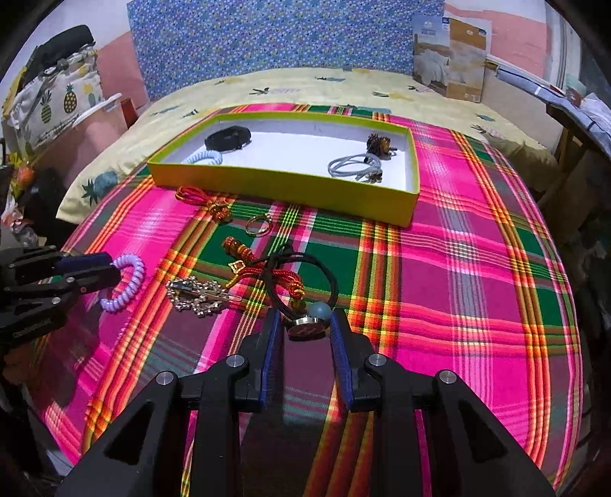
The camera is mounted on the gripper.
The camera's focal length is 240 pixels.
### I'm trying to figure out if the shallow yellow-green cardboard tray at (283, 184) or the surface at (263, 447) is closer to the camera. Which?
surface at (263, 447)

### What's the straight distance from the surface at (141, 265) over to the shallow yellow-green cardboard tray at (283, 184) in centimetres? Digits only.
13.2

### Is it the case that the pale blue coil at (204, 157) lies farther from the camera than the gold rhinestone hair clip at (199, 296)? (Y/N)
Y

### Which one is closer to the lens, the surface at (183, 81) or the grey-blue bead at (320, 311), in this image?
grey-blue bead at (320, 311)

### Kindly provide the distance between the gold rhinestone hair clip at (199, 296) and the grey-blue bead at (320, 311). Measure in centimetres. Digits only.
8.0

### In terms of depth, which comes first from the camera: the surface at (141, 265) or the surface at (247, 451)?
surface at (247, 451)

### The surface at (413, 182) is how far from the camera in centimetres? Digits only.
17.6

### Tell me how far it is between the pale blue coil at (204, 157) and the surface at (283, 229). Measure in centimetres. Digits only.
16.8

